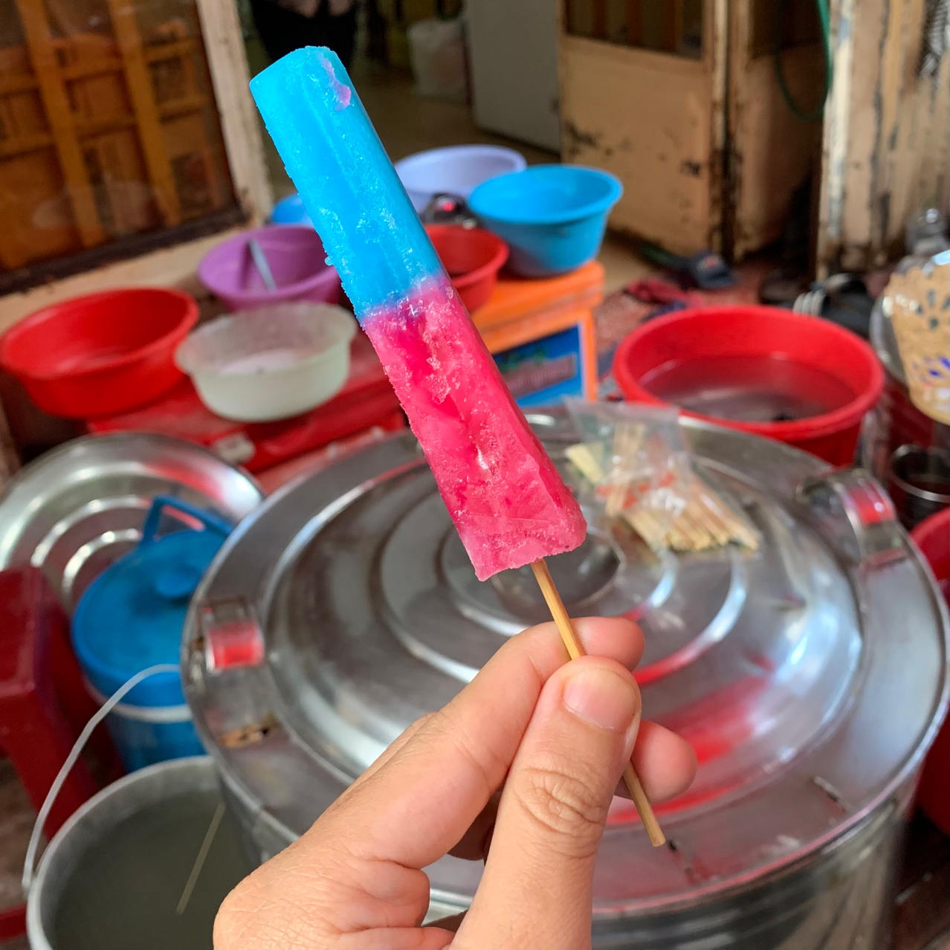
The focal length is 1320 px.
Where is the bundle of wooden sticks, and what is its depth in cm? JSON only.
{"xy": [650, 522], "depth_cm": 109.7}
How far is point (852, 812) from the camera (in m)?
0.914
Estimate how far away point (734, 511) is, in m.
1.121
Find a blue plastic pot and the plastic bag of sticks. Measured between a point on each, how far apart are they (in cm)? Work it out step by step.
Blue plastic pot: pixel (146, 635), depth ~ 130.6 cm
Plastic bag of sticks: pixel (650, 479), depth ~ 114.5 cm
Difference across the image ~ 50.3 cm
Depth difference = 130.6 - 114.5 = 16.1 cm
Distance = sqrt(difference across the image**2 + depth difference**2) = sqrt(50.3**2 + 16.1**2) = 52.8 cm
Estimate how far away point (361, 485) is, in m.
1.226
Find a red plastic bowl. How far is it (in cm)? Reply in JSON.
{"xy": [762, 344], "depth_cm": 156.4}
